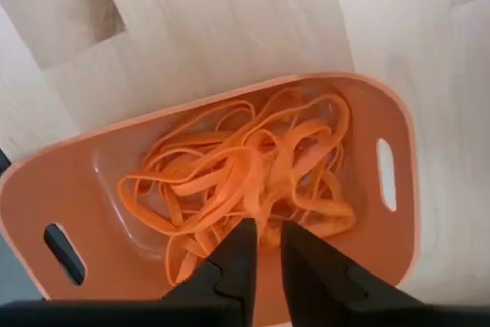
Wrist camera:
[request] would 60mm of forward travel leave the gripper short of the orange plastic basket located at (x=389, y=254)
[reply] no
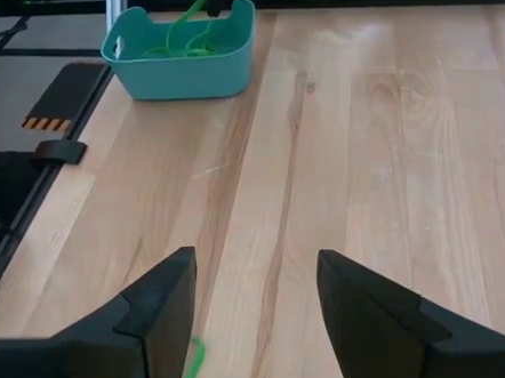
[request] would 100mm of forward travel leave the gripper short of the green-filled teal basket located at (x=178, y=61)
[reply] yes
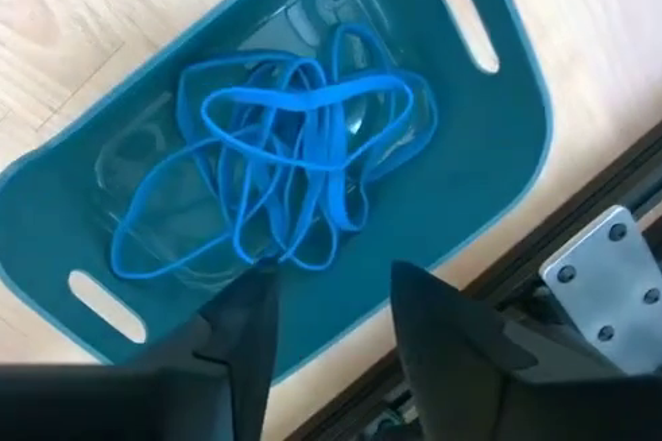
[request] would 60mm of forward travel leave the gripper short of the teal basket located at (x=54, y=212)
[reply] no
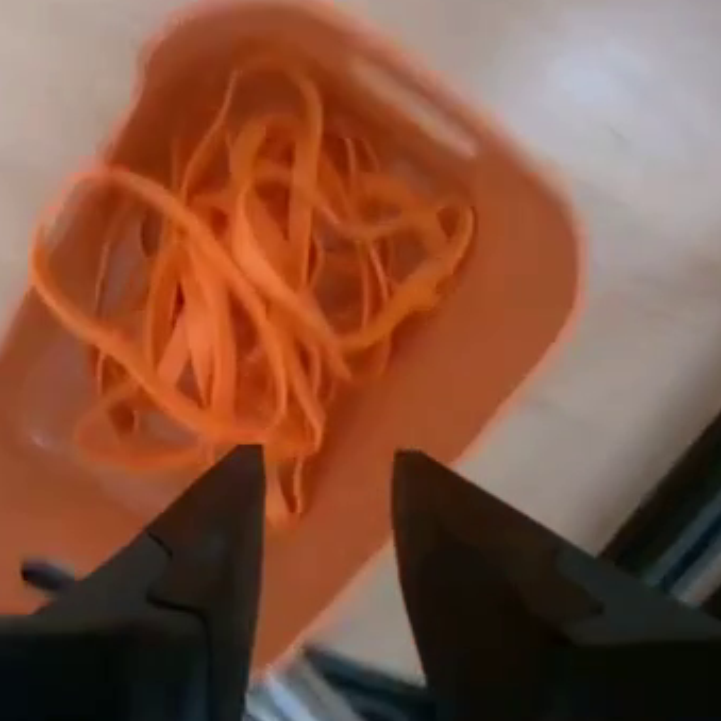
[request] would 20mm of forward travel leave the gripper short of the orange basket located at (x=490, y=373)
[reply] yes
